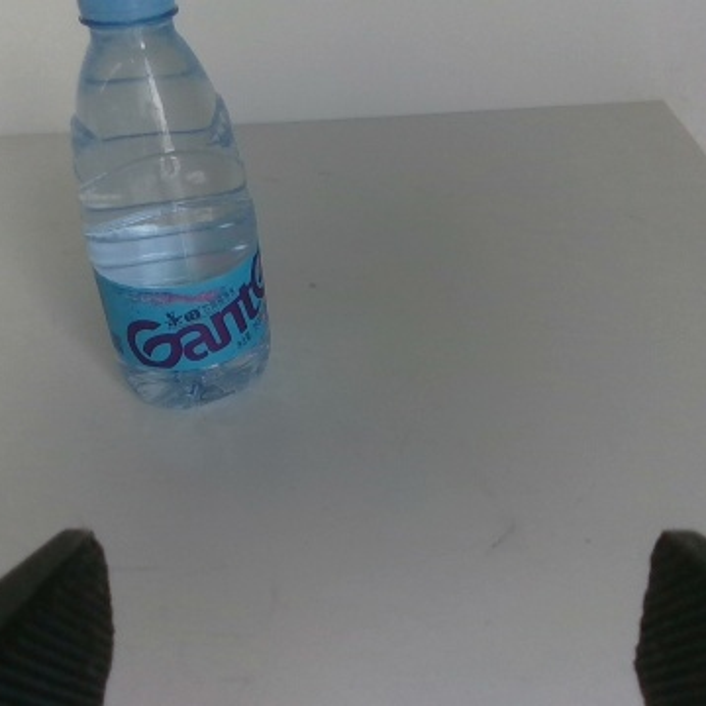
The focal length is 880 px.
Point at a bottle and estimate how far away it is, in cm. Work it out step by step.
Location: (159, 167)
Edge pixels: (80, 211), (246, 189)
Span in the image = √((246 - 80)² + (211 - 189)²) = 167 px
True span ≈ 6.1 cm
Distance from the camera = focal length × true span / span in the image = 880 × 6.1 / 167 = 32.1 cm
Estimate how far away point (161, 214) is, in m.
0.32
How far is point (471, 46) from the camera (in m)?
0.60
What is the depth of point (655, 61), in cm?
60.9
